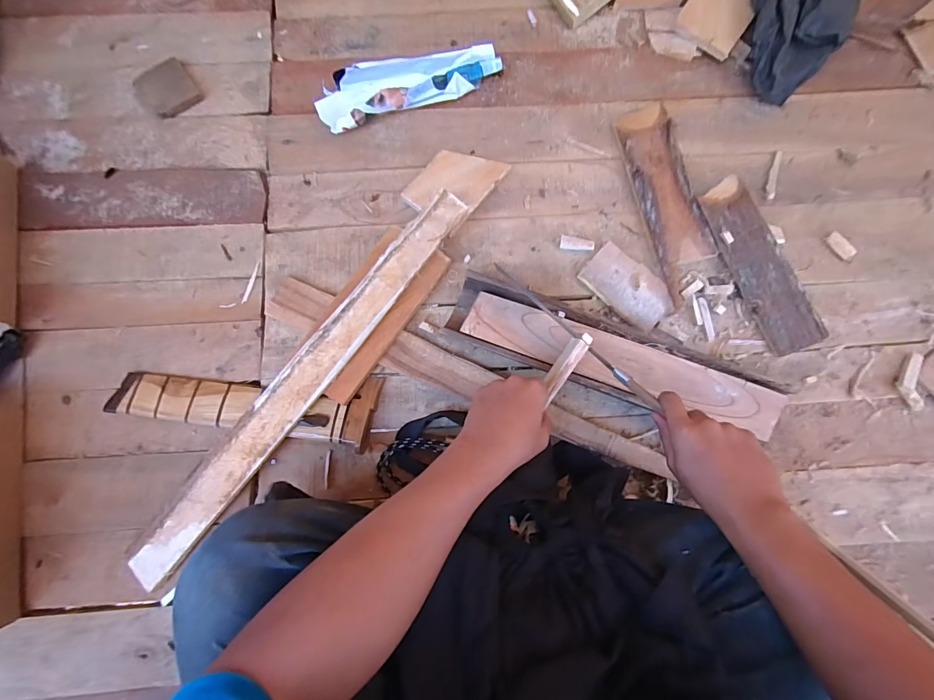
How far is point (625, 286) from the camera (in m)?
0.55
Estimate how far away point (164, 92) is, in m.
0.60
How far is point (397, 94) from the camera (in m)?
0.58
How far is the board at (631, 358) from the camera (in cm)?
50.0
